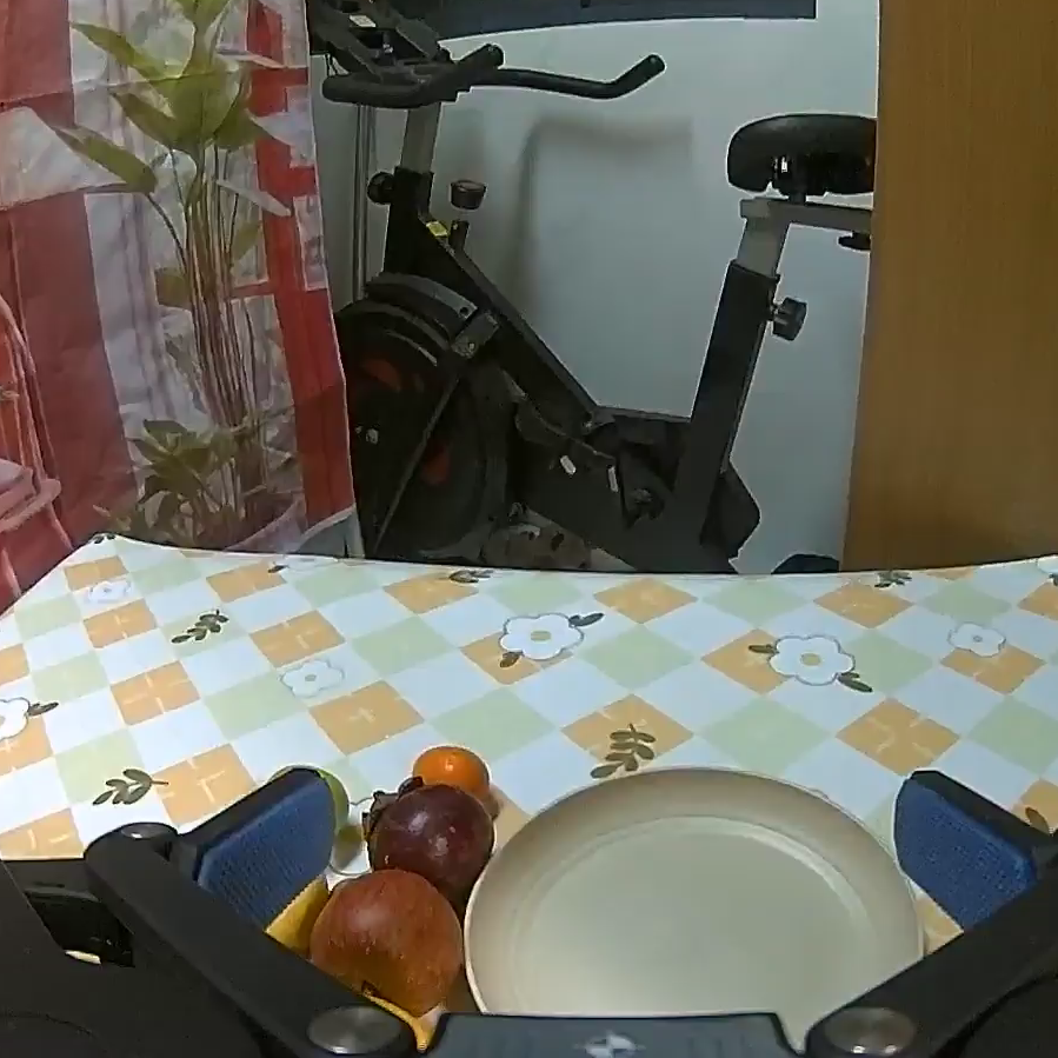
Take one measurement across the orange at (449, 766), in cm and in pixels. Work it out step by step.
True size ≈ 3.9 cm
Opposite edges: (418, 756), (488, 780)
Apparent size = √((488 - 418)² + (780 - 756)²) = 74 px
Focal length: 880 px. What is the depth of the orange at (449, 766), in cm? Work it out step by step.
Depth = focal length · true size / apparent size = 880 · 3.9 / 74 = 46.4 cm
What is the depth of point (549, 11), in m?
1.414
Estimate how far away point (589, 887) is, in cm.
39.8
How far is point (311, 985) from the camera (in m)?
0.061
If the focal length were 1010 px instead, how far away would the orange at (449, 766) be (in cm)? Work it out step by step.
Depth = focal length · true size / apparent size = 1010 · 3.9 / 74 = 53.2 cm
